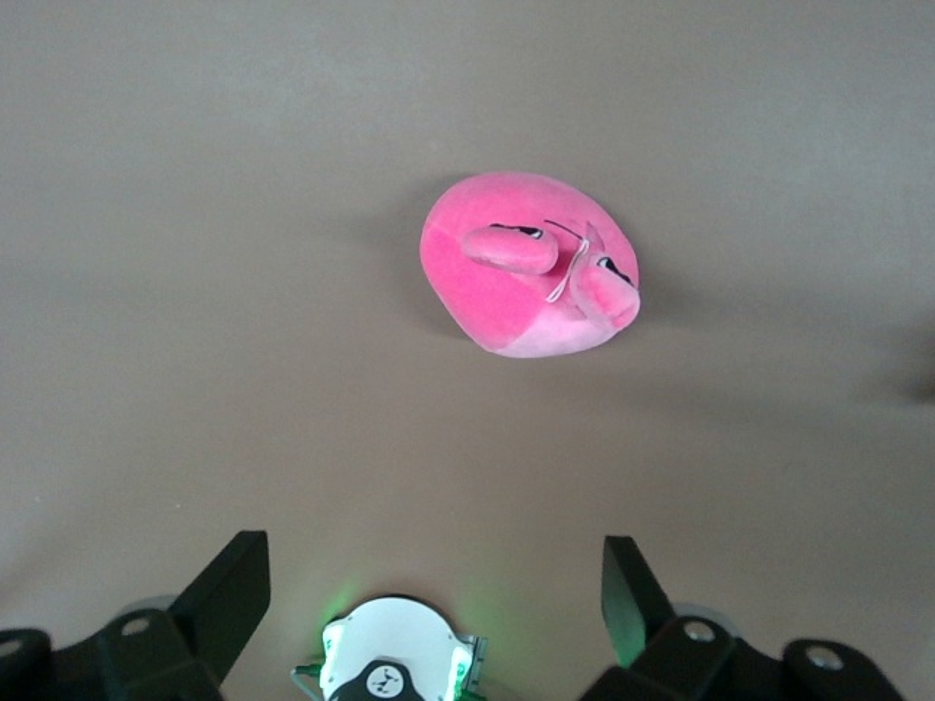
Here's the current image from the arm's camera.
how long is the thing, the ear at (498, 247)
Answer in centimeters.
=> 6.2 centimetres.
How wide is the ear at (498, 247), so I know how far to open the claw in centimeters?
=> 2.7 centimetres.
width of the pink toy in centimeters?
=> 17.4 centimetres.
